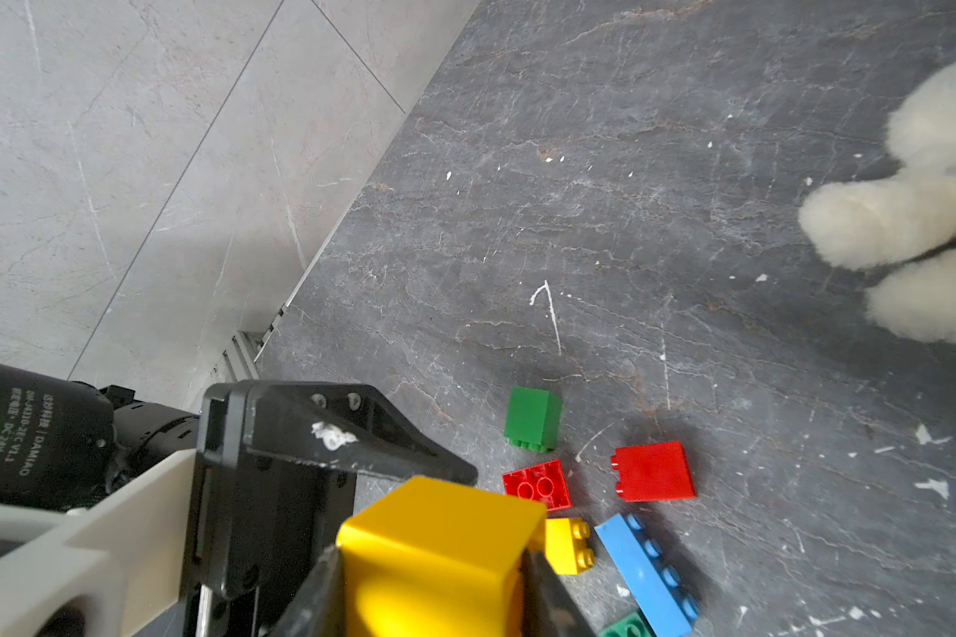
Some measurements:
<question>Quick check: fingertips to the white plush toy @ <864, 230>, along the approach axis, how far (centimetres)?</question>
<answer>Something like 14.9 centimetres.</answer>
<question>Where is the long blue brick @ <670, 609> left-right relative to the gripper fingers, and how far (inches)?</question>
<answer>Probably 5.1 inches right.</answer>
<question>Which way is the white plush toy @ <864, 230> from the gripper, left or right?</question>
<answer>Looks like right.</answer>
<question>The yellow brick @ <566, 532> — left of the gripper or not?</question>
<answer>no</answer>
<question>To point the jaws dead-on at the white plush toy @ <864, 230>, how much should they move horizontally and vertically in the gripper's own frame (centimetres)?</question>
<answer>It's 21.9 centimetres right and 4.3 centimetres up.</answer>
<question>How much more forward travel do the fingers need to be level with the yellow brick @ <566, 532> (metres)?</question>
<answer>0.124 metres along the approach axis.</answer>
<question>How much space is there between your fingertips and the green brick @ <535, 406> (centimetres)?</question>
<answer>Around 22.3 centimetres to the green brick @ <535, 406>.</answer>
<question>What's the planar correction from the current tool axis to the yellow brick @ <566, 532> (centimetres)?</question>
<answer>Go 8.3 centimetres right and 13.8 centimetres down.</answer>
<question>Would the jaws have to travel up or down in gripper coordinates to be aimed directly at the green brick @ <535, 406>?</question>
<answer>Shift down.</answer>
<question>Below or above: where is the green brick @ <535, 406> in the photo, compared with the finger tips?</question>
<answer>In the photo, the green brick @ <535, 406> is above the finger tips.</answer>
